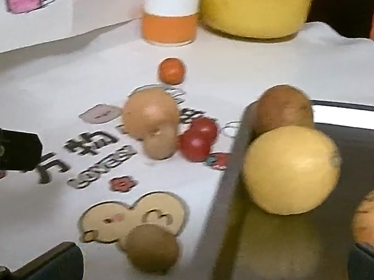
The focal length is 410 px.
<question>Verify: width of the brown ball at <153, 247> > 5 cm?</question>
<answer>no</answer>
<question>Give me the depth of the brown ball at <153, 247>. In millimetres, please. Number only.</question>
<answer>209</answer>
